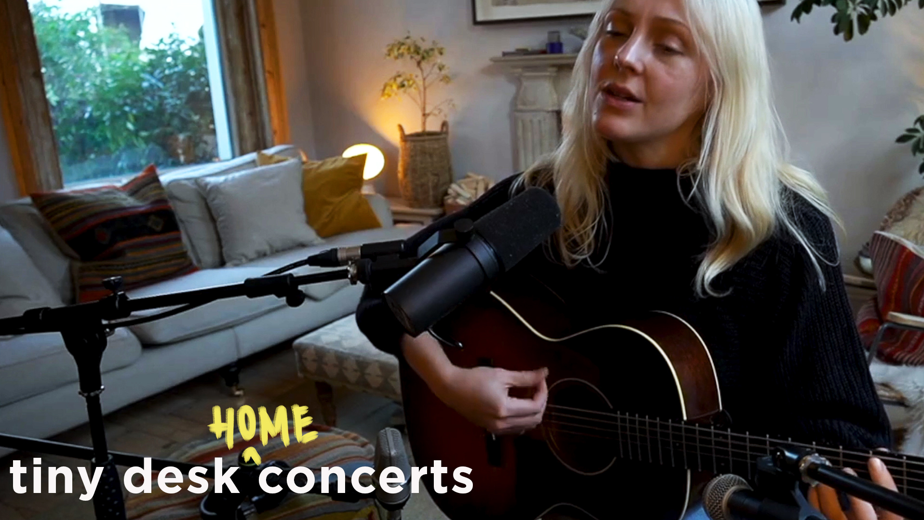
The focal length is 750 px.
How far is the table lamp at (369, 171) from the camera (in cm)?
446.1
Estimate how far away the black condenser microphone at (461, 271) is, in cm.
60.9
